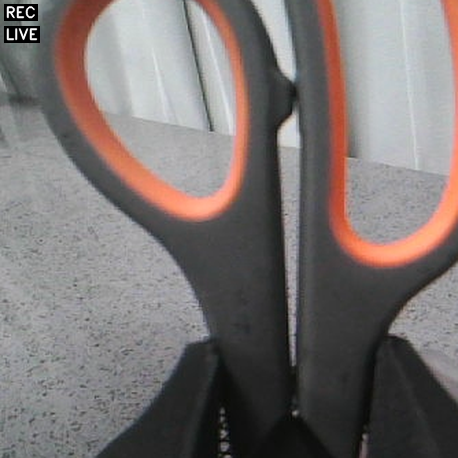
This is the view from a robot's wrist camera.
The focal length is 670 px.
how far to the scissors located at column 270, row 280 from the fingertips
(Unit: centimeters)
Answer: 3 cm.
